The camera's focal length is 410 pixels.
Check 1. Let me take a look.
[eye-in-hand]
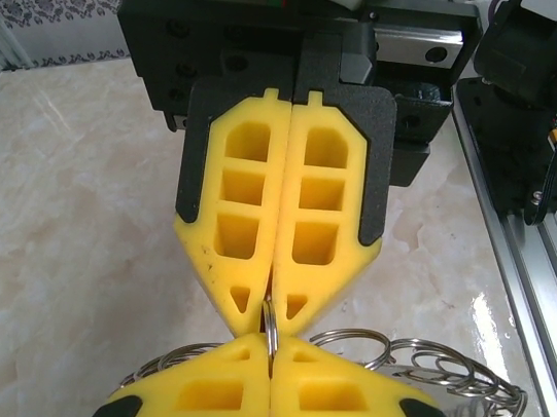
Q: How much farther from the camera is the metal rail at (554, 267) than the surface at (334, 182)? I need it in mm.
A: 259 millimeters
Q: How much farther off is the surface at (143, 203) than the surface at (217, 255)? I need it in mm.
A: 371 millimeters
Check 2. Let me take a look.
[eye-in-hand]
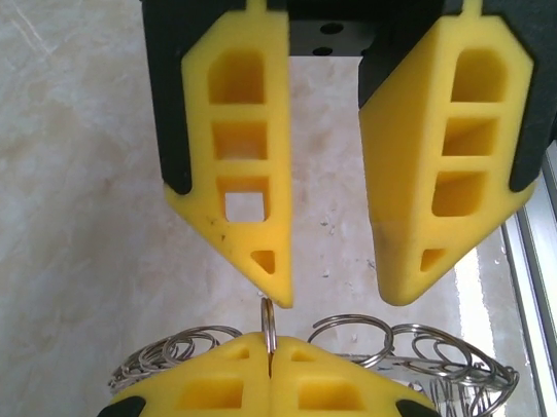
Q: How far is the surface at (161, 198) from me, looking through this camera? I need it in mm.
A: 384 millimeters
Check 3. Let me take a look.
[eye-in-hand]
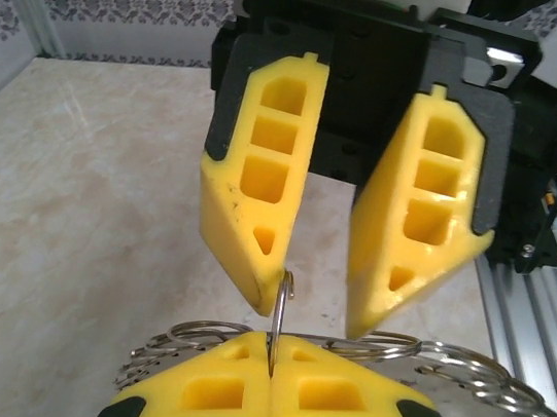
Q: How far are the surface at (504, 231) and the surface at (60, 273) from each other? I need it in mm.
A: 460 millimeters
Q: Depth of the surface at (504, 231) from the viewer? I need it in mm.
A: 424 millimeters
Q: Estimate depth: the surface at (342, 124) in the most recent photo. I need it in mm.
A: 148 millimeters
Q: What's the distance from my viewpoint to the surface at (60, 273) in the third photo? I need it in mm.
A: 409 millimeters
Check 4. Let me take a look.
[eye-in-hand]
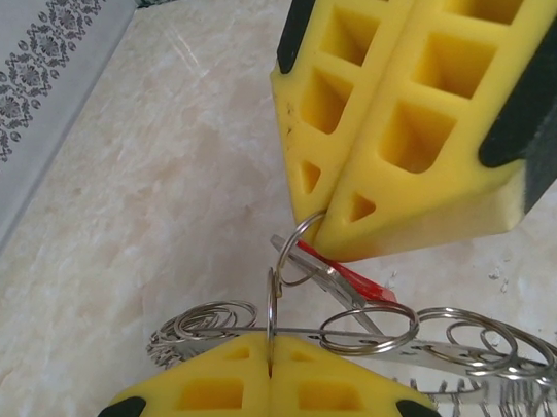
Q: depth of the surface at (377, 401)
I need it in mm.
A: 64 millimeters
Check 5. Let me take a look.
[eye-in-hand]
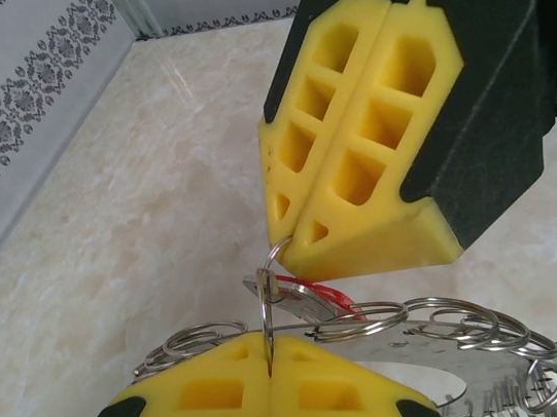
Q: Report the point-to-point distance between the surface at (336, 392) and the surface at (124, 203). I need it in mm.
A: 464 millimeters
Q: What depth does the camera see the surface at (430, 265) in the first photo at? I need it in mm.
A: 376 millimeters
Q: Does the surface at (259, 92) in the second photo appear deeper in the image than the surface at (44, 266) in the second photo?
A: no
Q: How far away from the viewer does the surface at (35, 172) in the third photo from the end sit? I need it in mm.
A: 514 millimeters
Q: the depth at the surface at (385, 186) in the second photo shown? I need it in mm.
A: 103 millimeters
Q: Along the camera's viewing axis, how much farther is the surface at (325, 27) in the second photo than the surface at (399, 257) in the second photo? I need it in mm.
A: 22 millimeters
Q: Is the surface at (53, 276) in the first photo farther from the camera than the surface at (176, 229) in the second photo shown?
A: yes
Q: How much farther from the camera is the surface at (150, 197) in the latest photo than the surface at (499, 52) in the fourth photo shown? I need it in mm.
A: 424 millimeters
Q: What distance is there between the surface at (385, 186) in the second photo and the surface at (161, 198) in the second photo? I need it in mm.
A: 313 millimeters
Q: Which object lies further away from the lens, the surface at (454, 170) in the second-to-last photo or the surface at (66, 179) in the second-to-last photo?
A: the surface at (66, 179) in the second-to-last photo
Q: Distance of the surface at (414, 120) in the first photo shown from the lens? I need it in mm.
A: 138 millimeters
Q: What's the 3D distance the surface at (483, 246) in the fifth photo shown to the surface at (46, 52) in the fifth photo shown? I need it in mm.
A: 651 millimeters
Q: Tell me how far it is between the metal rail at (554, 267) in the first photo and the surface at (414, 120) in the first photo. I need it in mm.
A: 308 millimeters
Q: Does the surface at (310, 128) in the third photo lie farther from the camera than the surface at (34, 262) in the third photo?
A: no
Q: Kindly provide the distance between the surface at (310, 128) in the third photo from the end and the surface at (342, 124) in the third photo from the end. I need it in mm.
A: 49 millimeters
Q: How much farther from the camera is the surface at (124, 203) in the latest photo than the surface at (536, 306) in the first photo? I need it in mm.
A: 148 millimeters
